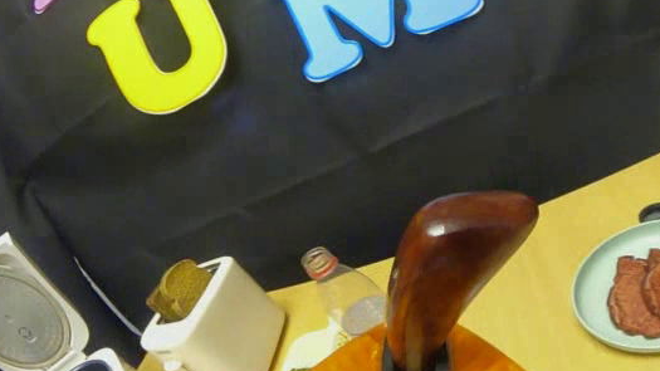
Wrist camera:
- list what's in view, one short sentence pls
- A white toaster with bread, a clear bottle, a plate of meat, a glossy brown handle-like object, an open-lidded white appliance and colourful letters on a black cloth.
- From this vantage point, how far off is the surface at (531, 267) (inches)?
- 19 in
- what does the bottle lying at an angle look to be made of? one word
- Plastic
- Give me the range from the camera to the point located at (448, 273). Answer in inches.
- 3 in
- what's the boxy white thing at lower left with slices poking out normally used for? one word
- Toasting
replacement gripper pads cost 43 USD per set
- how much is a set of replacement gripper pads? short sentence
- A set of replacement gripper pads costs 43 USD.
